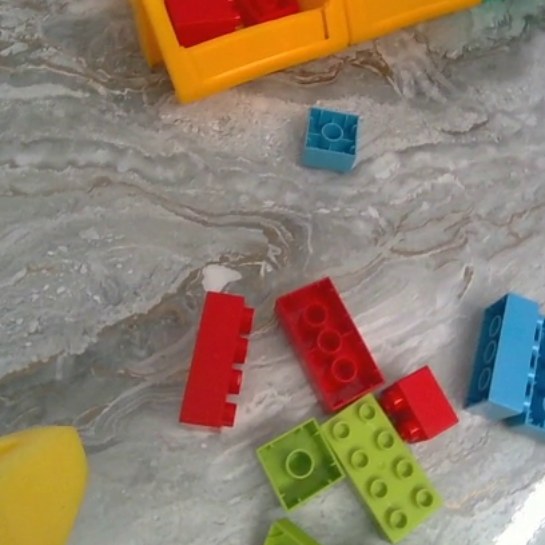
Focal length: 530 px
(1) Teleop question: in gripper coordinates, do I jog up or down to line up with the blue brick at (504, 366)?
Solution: In the gripper's frame, the vertical direction toward the blue brick at (504, 366) is down.
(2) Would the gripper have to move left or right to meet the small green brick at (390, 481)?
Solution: Relative to the end effector, the small green brick at (390, 481) falls on the right.
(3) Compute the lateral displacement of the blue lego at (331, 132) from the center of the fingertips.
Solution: I need to move sideways to line up with the blue lego at (331, 132), and the move is 7 mm left.
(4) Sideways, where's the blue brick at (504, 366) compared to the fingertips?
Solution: The side offset from the fingertips to the blue brick at (504, 366) works out to 84 mm right.
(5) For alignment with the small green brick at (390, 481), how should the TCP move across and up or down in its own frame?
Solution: The alignment correction needed for the small green brick at (390, 481) in the gripper's frame is 23 mm right and 132 mm down.
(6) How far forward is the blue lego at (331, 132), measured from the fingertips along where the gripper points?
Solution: The axial distance from the jaws to the blue lego at (331, 132) is 263 mm.
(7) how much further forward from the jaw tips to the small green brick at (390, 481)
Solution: The axial distance from the jaws to the small green brick at (390, 481) is 113 mm.
